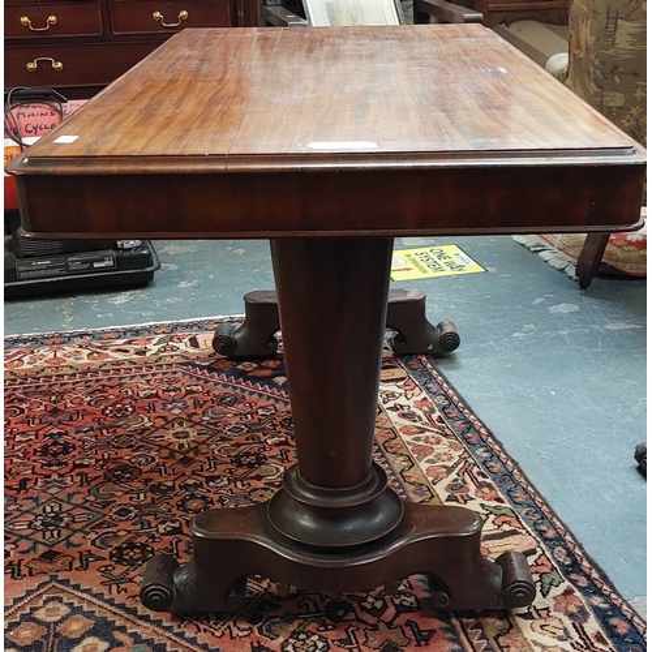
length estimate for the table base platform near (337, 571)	0.56 meters.
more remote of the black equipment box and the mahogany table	The black equipment box.
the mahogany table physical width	0.77 meters.
